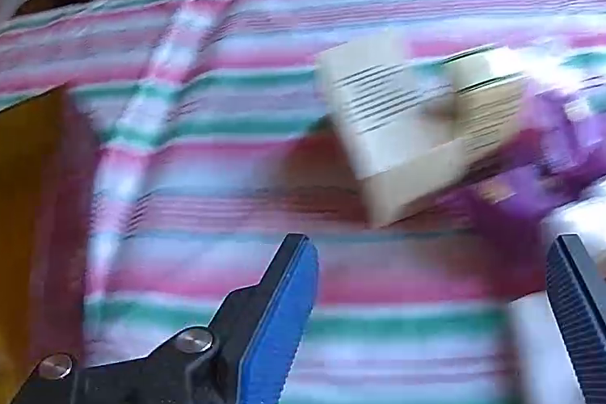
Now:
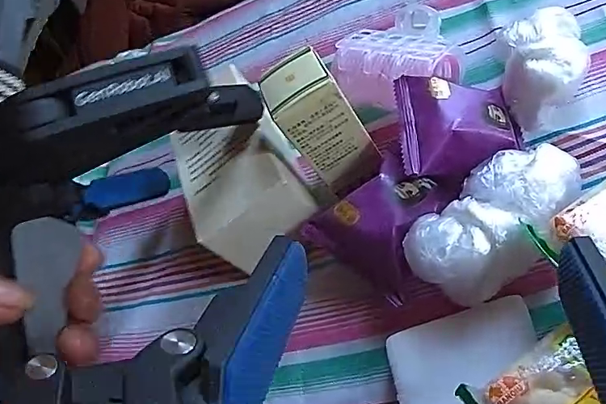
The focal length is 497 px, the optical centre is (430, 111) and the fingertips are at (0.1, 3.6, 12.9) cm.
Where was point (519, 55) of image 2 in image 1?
out of view
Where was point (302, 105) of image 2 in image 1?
[493, 91]
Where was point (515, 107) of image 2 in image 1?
out of view
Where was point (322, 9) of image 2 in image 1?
[443, 11]
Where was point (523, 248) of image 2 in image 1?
out of view
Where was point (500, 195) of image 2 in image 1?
out of view
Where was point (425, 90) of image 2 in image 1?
[560, 108]
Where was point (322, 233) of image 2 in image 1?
[466, 202]
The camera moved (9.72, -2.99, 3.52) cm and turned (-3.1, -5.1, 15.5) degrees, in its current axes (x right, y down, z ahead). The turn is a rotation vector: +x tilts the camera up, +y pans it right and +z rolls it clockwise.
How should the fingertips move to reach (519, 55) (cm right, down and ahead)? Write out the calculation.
Match in image 1: out of view, so can't triangulate
Depth ≈ 22.3 cm
Right of the camera = (x - centre x) · depth / focal length = (519 - 430) · 22.3 / 497 = 4.0 cm
Down from the camera = (y - centre y) · depth / focal length = (55 - 111) · 22.3 / 497 = -2.5 cm
From the fingertips = (right, down, depth) - fingertips = (4.0, -2.5, 22.3) - (0.1, 3.6, 12.9) = (3.9, -6.1, 9.4) cm
Between the fingers? no
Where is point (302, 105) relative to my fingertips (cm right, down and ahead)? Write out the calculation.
Match in image 1: (493, 91)
Lens distortion: small
Corrected for the turn = (493, 91) rotated by (3.1, 5.1, -15.5) degrees = (527, 41)
Disparity in x = 527 - 302 = 225 px
Pixels from centre = 527 - 430 = 97 px
Depth = (focal length · move right - pixels from centre · move ahead) / disparity = (497 · 9.72 - 97 · 3.52) / 225 = (4830.84 - 341.44) / 225 = 4489.4 / 225 = 20.0 cm
Right of the camera ≈ -5.3 cm
Down from the camera ≈ -0.2 cm
From the fingertips = (right, down, depth) - fingertips = (-5.3, -0.2, 20.0) - (0.1, 3.6, 12.9) = (-5.4, -3.8, 7.1) cm
Between the fingers? no
